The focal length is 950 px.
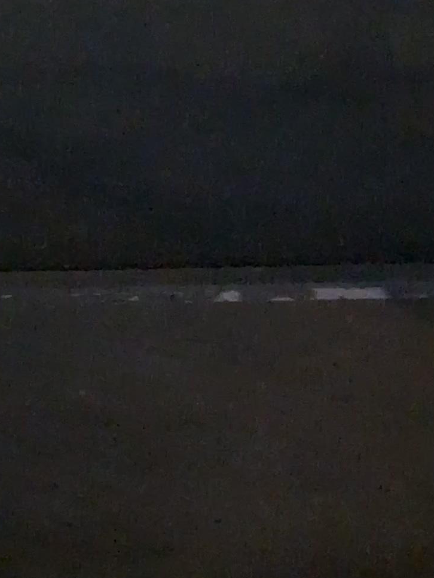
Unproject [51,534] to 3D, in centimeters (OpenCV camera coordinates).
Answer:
(-30, 45, 172)

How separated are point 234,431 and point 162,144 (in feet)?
5.62

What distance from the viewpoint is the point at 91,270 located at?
104 inches

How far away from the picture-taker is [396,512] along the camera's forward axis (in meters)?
1.80

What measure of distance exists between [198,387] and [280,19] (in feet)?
10.1

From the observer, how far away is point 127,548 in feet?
5.59

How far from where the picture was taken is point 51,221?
2.97 meters

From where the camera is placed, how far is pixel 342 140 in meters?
3.55

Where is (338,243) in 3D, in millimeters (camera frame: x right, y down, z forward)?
(367, -137, 2895)

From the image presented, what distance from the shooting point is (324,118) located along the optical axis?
372cm

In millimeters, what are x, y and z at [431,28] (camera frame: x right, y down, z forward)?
(1045, -1265, 4669)

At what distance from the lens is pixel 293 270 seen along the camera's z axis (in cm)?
256

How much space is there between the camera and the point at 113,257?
111 inches

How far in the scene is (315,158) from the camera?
3.41m

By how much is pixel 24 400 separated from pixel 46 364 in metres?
0.13

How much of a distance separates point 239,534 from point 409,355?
2.25ft
